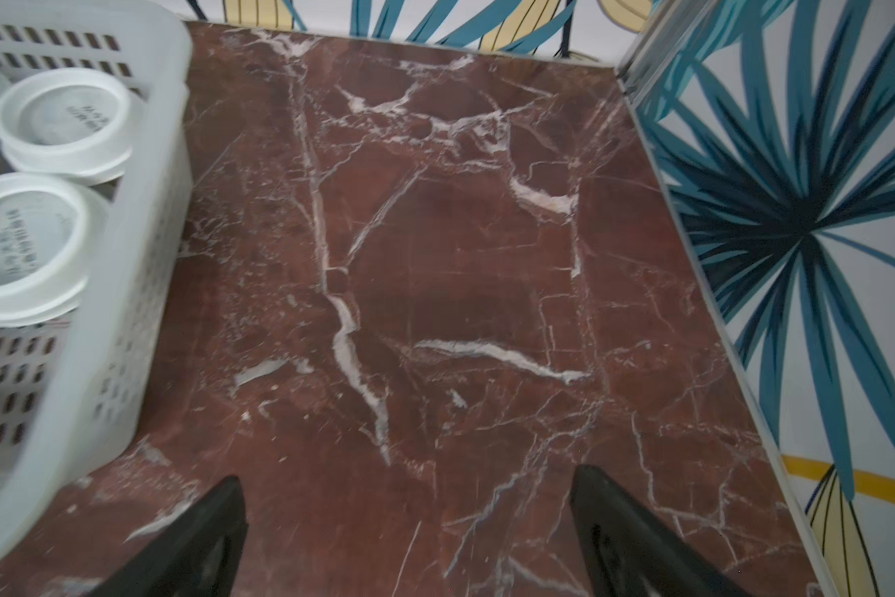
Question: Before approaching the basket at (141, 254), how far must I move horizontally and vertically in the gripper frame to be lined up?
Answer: left by 113 mm, up by 36 mm

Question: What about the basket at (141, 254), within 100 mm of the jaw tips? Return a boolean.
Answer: false

